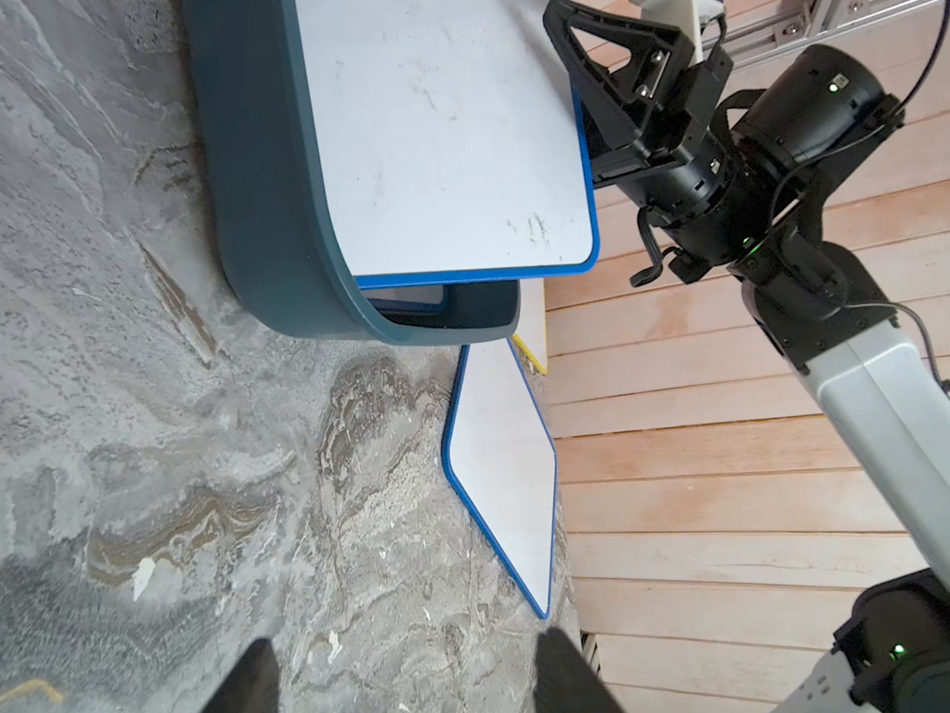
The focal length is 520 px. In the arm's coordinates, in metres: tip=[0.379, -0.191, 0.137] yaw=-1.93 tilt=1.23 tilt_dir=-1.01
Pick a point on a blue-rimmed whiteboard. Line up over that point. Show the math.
Blue-rimmed whiteboard: at (442, 87)
Going straight down, the gripper lands at: (50, 625)
Error right in the image ≈ 0.071 m
Error up in the image ≈ 0.210 m
Image right, in the arm's axes = (cos(yaw), sin(yaw)) = (cos(-1.93), sin(-1.93)) = (-0.352, -0.936)
Image up, in the arm's axes = (-sin(yaw), cos(yaw)) = (0.936, -0.352)
Move = error right * image right + error up * image up = 0.071 * (-0.352, -0.936) + 0.210 * (0.936, -0.352) = (0.172, -0.140) m
Target = tip + move = (0.379, -0.191) + (0.172, -0.140) = (0.551, -0.331) m
Length of the move = sqrt(0.172^2 + (-0.140)^2) = 0.222 m
Lined up before moving (within 0.02 m)? 0.222 >= 0.02, so no
